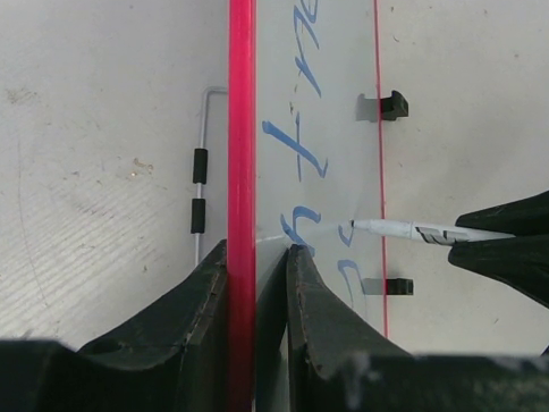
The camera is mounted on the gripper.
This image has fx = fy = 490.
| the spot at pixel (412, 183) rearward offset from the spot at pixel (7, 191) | 3.7 inches |
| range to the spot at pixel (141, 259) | 14.1 inches |
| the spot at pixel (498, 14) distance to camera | 19.0 inches |
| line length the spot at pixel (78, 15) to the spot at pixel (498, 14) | 15.4 inches |
